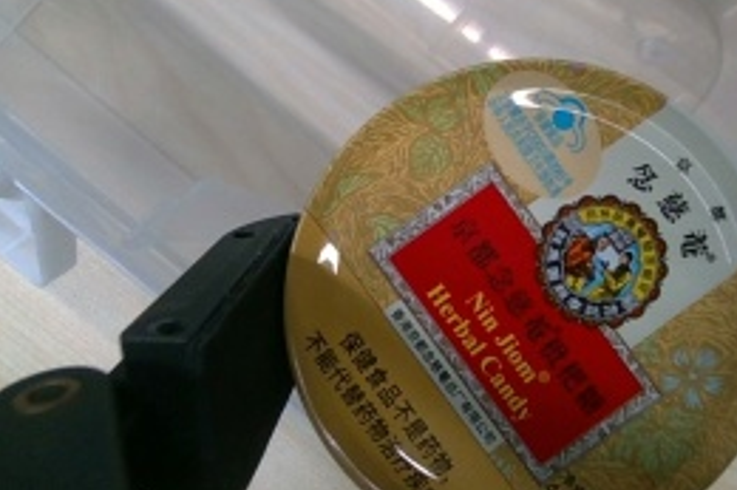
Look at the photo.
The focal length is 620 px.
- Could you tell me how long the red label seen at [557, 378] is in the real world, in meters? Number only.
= 0.031
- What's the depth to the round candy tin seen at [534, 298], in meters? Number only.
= 0.073
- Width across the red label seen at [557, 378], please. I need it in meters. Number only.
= 0.012
